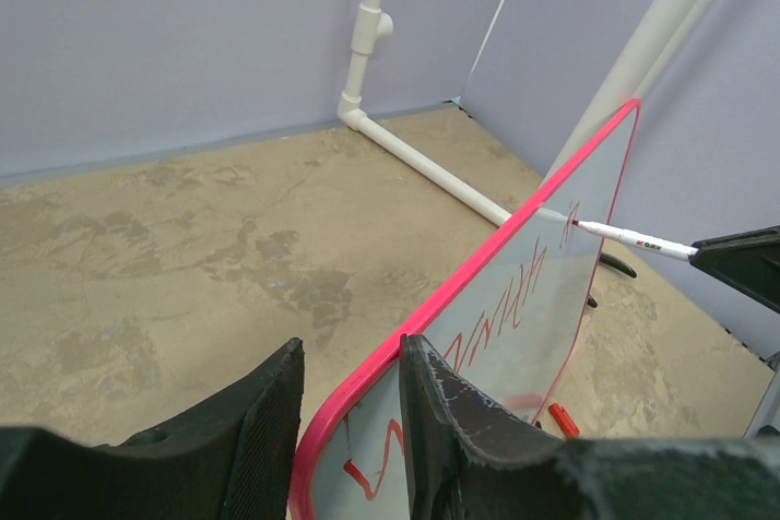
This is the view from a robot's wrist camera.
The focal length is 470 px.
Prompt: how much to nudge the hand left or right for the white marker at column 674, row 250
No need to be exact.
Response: 20 centimeters right

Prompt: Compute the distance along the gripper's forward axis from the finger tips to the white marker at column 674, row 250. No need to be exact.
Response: roughly 13 centimeters

